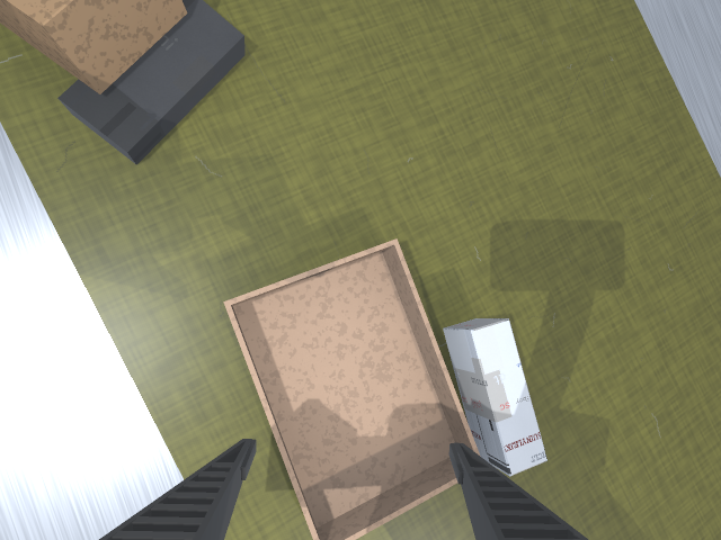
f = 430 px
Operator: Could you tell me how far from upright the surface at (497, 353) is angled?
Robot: 90°
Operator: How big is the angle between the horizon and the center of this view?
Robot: 75°
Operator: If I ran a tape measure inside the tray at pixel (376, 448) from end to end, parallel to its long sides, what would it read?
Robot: 0.119 m
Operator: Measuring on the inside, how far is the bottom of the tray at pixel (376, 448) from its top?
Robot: 0.022 m
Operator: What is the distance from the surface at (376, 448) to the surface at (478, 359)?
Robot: 0.072 m
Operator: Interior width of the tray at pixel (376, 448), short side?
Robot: 0.085 m
